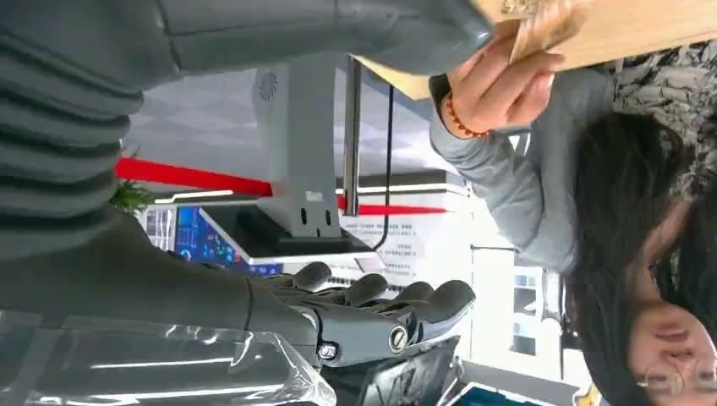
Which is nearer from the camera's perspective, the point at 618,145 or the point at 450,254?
the point at 618,145

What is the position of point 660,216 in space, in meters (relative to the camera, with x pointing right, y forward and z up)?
(0.475, 0.570, -0.018)

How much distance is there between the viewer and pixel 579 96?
0.56 metres

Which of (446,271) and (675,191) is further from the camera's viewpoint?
(446,271)

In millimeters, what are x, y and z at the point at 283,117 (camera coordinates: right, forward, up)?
(-228, 1106, 268)

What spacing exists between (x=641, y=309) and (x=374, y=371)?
2.04 m

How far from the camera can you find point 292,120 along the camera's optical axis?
3.633 ft

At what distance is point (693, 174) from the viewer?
1.852ft

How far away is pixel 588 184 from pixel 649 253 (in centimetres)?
15.3

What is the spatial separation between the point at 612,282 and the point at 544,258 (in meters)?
0.10

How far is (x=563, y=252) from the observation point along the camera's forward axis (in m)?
0.61

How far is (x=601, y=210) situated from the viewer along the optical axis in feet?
1.87

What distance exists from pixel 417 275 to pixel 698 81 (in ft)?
13.54

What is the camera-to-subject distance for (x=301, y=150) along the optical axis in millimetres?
1121

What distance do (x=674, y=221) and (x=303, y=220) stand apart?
0.85 m

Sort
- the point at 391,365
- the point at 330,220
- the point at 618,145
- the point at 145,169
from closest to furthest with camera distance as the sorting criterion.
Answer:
the point at 618,145 → the point at 145,169 → the point at 330,220 → the point at 391,365

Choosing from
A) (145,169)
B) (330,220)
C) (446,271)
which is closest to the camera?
(145,169)

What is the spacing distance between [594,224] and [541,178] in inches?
4.30

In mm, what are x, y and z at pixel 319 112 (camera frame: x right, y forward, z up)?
(-129, 1183, 300)

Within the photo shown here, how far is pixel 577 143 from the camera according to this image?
0.58m

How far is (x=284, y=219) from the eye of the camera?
1.09m

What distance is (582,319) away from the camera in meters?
0.62

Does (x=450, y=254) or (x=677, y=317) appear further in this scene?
(x=450, y=254)
